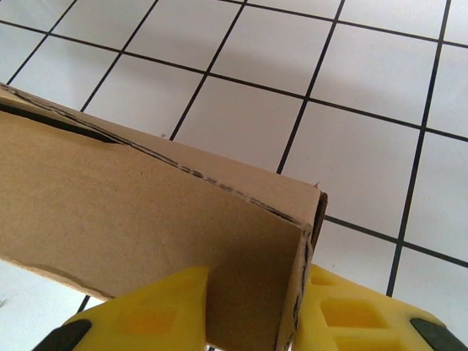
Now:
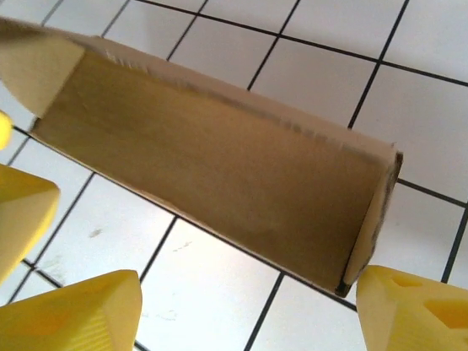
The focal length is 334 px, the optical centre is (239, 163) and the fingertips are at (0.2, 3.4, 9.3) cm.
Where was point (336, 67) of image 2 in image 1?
[265, 104]
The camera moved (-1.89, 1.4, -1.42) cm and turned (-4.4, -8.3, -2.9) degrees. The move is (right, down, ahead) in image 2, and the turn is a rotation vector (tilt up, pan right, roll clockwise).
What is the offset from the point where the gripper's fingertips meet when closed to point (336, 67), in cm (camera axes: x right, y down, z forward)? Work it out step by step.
Match in image 1: (265, 104)
Lens distortion: small
Without the rotation = (265, 104) rotated by (4.4, 8.3, 2.9) degrees = (319, 78)
Parallax in x = 319 − 336 = -17 px
Pixels from centre = 319 − 239 = 80 px
Depth = (focal length × move right − pixels from centre × move ahead) / parallax = (334 × (-1.89) − 80 × (-1.42)) / (-17) = (-631.26 − (-113.6)) / (-17) = -517.66 / (-17) = 30.5 cm
Right of the camera = (x − centre x) × depth / focal length = (336 − 239) × 30.5 / 334 = 8.9 cm
Down from the camera = (y − centre y) × depth / focal length = (67 − 163) × 30.5 / 334 = -8.8 cm
From the fingertips = (right, down, depth) − fingertips = (8.9, -8.8, 30.5) − (0.2, 3.4, 9.3) = (8.7, -12.2, 21.2) cm
Between the fingers? no
